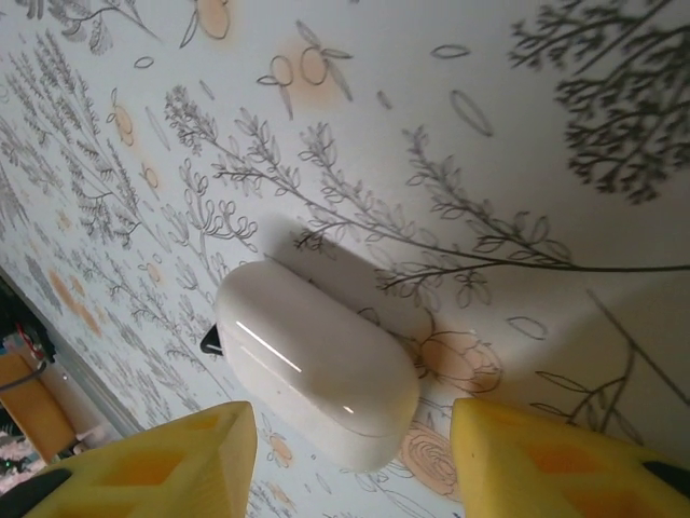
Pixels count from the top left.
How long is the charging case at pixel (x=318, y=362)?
Based on the photo, the length of the charging case at pixel (x=318, y=362) is estimated at 58 mm.
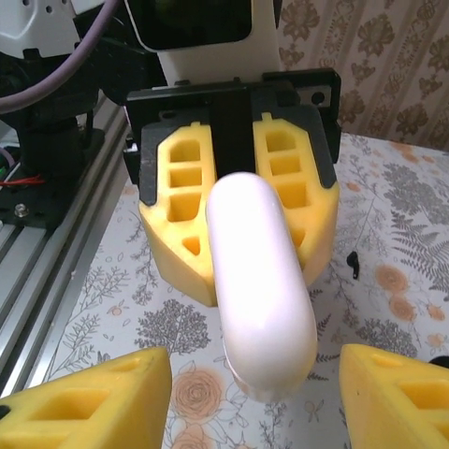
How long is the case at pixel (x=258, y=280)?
Based on the photo, the length of the case at pixel (x=258, y=280) is estimated at 59 mm.
